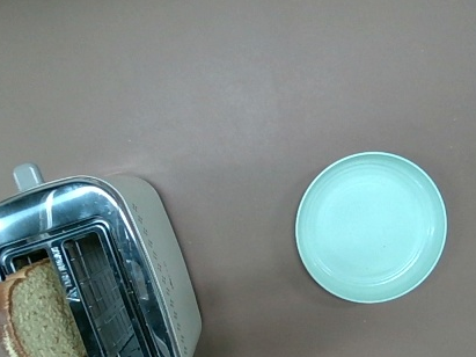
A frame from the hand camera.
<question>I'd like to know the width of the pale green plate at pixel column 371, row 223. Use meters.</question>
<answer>0.198 meters.</answer>
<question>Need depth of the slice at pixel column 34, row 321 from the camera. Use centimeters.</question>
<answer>40.4 centimeters.</answer>
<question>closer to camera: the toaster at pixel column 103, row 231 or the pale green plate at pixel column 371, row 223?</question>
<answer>The toaster.</answer>
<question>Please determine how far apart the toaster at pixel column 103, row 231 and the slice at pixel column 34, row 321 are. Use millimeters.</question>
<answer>101 millimeters.</answer>
